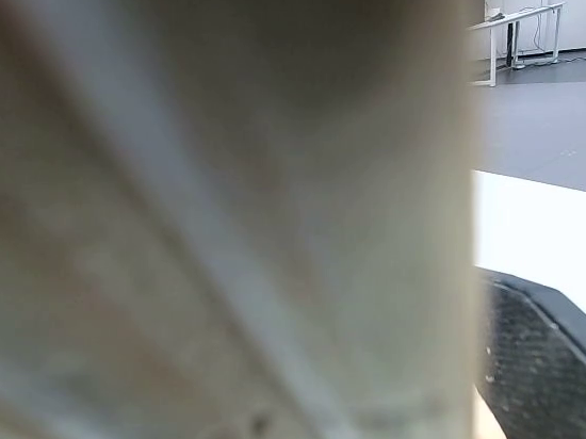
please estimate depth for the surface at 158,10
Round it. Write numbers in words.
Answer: Two inches.
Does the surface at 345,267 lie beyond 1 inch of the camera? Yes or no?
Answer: Yes.
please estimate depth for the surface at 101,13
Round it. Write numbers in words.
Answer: Two inches.
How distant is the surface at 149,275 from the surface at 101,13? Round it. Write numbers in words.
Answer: Two inches.
